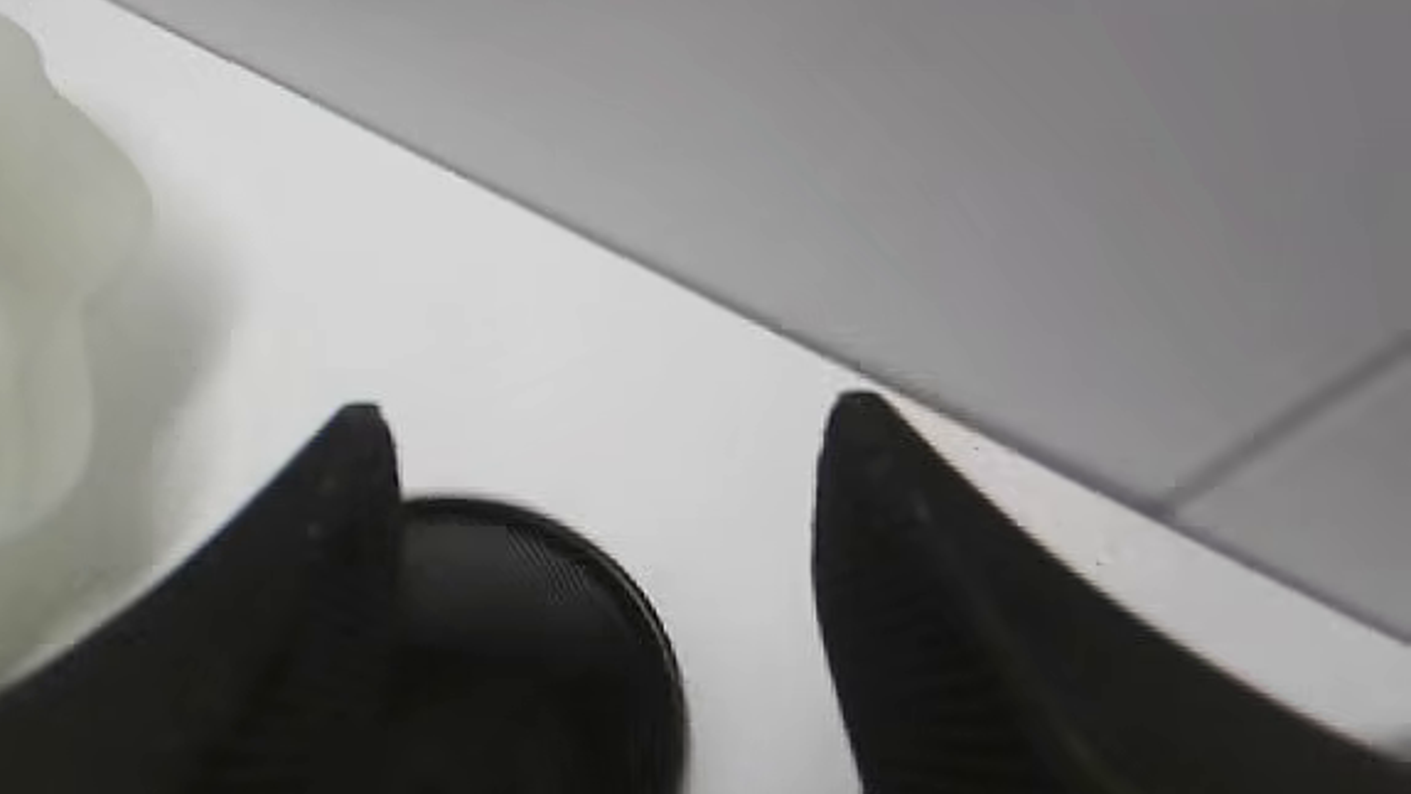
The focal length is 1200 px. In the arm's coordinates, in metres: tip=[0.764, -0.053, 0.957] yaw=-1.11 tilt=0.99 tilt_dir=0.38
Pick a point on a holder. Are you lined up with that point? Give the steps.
Holder: pixel (554, 687)
Where the gripper would land if lowered straight down: (518, 770)
Offset right in the image ~ 0.008 m
Offset up in the image ~ 0.017 m
Image right, in the arm's axes = (cos(yaw), sin(yaw)) = (cos(-1.11), sin(-1.11)) = (0.445, -0.896)
Image up, in the arm's axes = (-sin(yaw), cos(yaw)) = (0.896, 0.445)
Move = offset right * image right + offset up * image up = 0.008 * (0.445, -0.896) + 0.017 * (0.896, 0.445) = (0.019, 0.000) m
Target = tip + move = (0.764, -0.053) + (0.019, 0.000) = (0.783, -0.053) m
Length of the move = sqrt(0.019**2 + 0.000**2) = 0.019 m
Lined up (within 0.02 m)? 0.019 < 0.02, so yes
